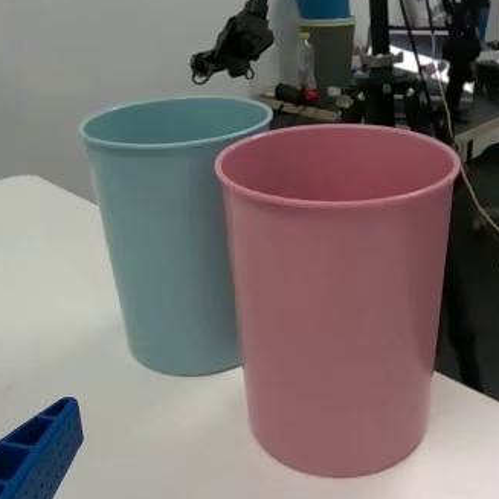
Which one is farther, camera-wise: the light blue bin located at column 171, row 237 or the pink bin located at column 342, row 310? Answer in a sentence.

The light blue bin is more distant.

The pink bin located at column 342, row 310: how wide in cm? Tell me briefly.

Just about 14.1 centimeters.

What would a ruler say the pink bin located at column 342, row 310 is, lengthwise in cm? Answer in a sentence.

I'd put the pink bin located at column 342, row 310 at 26.6 centimeters.

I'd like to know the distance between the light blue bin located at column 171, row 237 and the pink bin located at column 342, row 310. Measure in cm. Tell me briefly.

Estimated: 17.8 centimeters.

